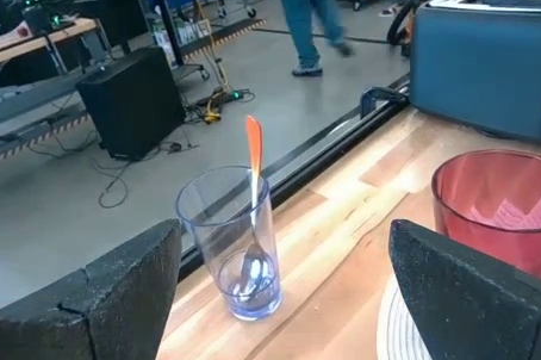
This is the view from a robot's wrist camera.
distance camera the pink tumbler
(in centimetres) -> approx. 30 cm
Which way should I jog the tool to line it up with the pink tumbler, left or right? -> right
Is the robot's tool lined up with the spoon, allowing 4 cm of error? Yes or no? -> no
